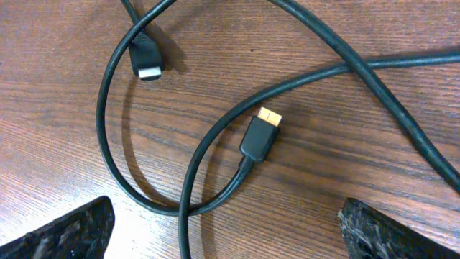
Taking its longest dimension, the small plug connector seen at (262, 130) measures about 3 centimeters.
